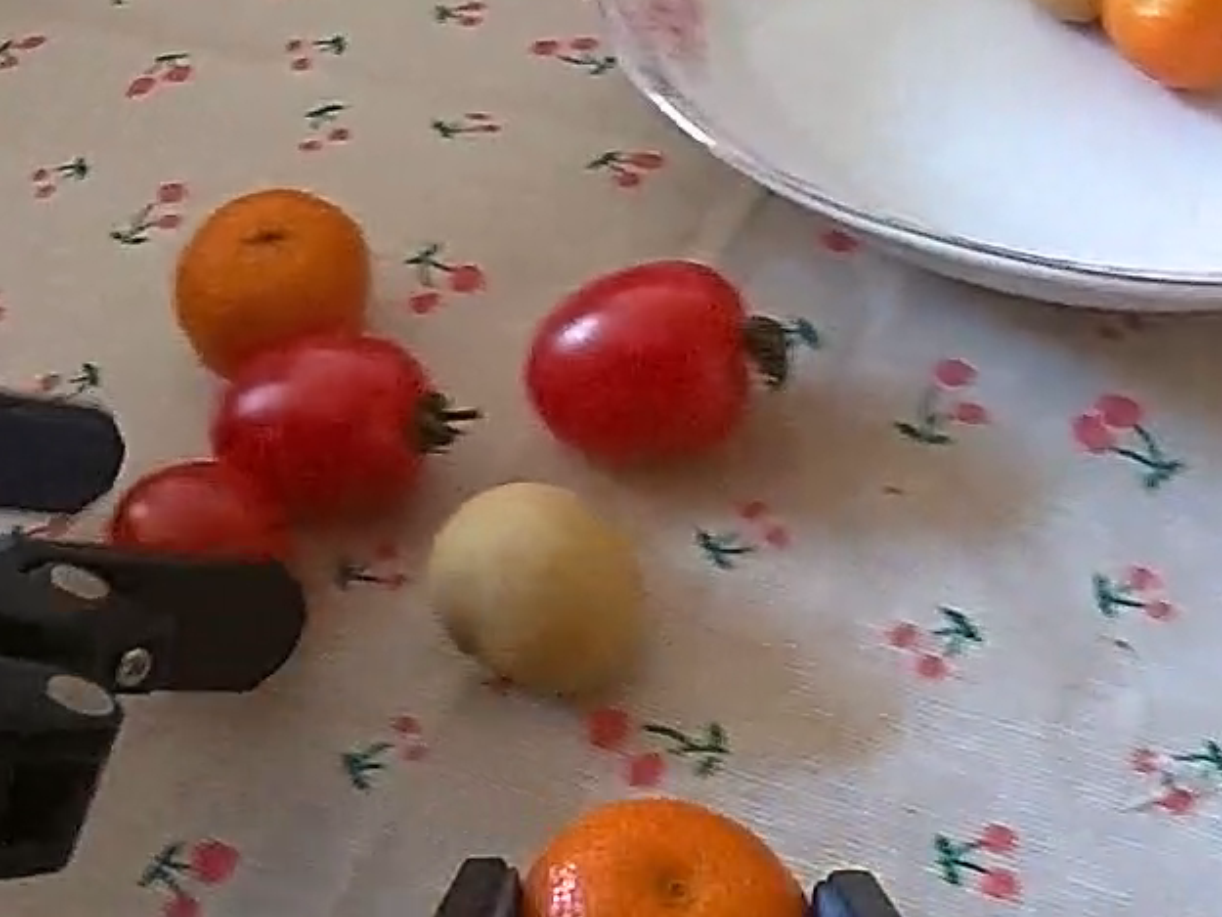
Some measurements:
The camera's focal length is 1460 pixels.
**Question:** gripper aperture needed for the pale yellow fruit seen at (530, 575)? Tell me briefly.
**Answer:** Probably around 0.032 m.

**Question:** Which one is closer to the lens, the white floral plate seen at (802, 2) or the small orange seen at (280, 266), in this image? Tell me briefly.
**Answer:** The nearer one is the small orange.

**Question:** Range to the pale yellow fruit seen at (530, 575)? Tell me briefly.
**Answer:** Somewhere near 0.194 m.

